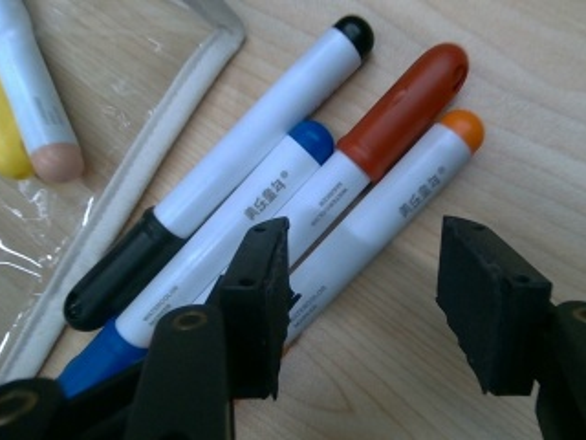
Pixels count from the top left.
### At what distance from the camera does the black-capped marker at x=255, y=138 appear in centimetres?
About 12.6 cm

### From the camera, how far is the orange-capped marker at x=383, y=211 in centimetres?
About 11.4 cm

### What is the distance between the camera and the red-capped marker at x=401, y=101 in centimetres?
About 11.5 cm

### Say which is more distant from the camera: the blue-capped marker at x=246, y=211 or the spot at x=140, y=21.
The spot at x=140, y=21

